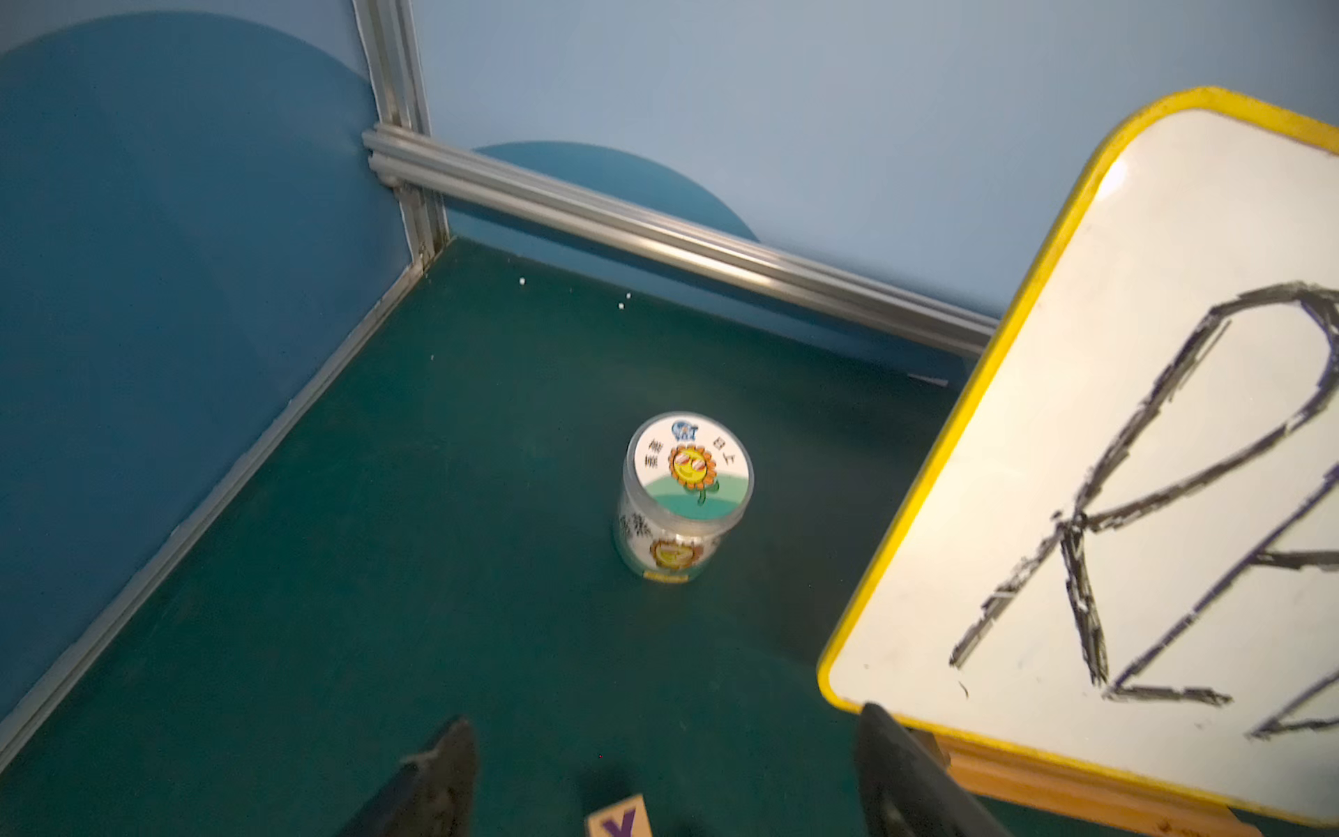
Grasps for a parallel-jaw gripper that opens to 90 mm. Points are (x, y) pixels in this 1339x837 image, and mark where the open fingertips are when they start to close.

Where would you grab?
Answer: [[619, 462], [742, 521]]

